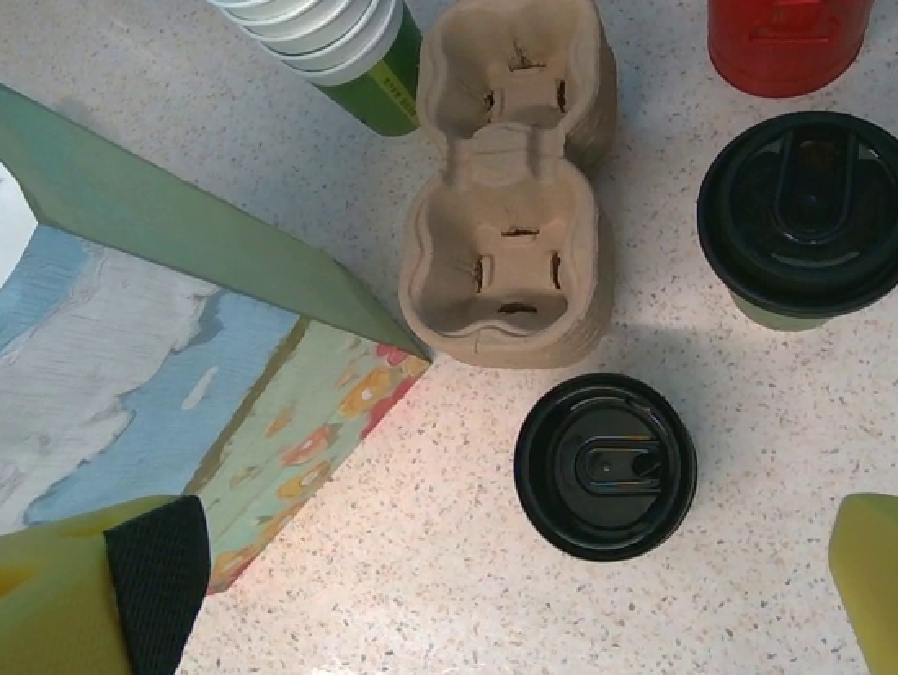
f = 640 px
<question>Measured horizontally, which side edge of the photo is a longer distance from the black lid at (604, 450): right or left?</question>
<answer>left</answer>
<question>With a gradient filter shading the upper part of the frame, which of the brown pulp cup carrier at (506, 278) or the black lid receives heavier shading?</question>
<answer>the brown pulp cup carrier</answer>
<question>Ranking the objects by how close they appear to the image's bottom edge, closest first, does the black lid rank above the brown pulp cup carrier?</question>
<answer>yes</answer>
